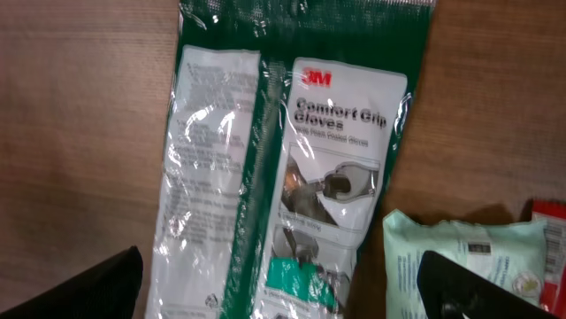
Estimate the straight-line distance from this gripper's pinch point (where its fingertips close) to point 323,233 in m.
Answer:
0.067

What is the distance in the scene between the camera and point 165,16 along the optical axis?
183 mm

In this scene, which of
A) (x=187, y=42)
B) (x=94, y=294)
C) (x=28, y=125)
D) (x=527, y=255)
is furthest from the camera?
(x=28, y=125)

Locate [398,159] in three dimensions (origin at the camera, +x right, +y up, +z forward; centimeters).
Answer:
(6.9, 0.0, 16.6)

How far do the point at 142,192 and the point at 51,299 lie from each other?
143mm

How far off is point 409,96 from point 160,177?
16.4 cm

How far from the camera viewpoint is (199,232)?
18.0 cm

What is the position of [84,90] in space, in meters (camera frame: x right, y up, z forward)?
(-0.135, 0.047, 0.197)

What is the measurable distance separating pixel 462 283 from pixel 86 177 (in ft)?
0.740

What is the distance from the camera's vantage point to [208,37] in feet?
0.573

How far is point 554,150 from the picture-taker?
0.153 m

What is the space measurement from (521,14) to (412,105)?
7.1 cm

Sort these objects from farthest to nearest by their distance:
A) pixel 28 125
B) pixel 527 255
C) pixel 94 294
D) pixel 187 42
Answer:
1. pixel 28 125
2. pixel 187 42
3. pixel 527 255
4. pixel 94 294

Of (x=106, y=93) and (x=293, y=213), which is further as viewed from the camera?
(x=106, y=93)

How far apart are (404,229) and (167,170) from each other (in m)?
0.145

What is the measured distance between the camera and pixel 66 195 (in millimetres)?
205

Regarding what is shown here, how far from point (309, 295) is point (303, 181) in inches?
2.55

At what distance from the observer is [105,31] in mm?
191

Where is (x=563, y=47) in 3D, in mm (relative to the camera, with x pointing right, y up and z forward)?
(148, 58, 149)

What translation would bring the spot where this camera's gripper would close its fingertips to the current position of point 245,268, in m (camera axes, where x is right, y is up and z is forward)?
(-0.021, -0.031, 0.078)

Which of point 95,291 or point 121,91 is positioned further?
point 121,91

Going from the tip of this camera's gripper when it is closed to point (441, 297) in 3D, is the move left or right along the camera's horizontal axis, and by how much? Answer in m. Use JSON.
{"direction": "right", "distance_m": 0.047}

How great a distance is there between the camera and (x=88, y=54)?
0.194 metres

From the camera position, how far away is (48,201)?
0.208 metres

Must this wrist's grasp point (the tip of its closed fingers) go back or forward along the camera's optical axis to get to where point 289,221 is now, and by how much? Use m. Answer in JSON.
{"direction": "forward", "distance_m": 0.068}

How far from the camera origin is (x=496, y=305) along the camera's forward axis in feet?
0.204

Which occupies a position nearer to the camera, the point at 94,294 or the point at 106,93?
the point at 94,294
